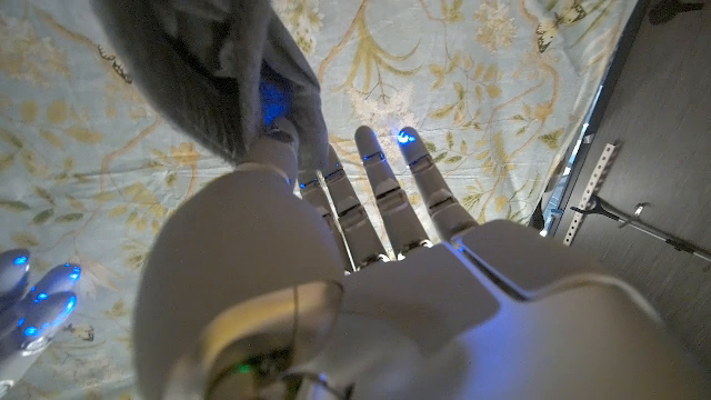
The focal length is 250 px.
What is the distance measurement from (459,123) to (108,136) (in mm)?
579

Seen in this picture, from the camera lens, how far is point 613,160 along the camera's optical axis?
4.203ft

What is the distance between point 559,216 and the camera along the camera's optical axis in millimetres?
1593

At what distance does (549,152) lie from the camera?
21.81 inches

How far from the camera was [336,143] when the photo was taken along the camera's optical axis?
442 mm

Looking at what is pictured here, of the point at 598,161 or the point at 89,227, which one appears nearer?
the point at 89,227

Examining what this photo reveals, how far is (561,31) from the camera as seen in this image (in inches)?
17.47

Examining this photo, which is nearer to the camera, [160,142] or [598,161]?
[160,142]

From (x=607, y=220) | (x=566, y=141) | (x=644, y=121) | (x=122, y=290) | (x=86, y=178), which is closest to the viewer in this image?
(x=86, y=178)

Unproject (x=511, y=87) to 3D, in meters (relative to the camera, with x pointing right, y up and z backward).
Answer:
(0.314, 0.212, -0.480)

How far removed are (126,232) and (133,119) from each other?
18.8cm

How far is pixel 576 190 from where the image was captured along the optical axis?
1.48 metres

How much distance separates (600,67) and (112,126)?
840 millimetres

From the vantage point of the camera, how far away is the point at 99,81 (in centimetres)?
33.1

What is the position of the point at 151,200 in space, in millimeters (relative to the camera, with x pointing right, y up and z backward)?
(-331, 8, -413)

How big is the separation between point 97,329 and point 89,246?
194 mm

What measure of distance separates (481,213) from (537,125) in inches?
8.07

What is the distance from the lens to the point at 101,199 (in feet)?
1.30

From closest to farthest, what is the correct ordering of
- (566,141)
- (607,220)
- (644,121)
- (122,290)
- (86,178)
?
(86,178) < (122,290) < (566,141) < (644,121) < (607,220)

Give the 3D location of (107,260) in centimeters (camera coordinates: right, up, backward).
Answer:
(-43.4, -9.0, -44.2)

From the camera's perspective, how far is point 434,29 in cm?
39.8

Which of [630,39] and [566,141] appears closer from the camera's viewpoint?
[566,141]

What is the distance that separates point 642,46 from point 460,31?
1401 millimetres
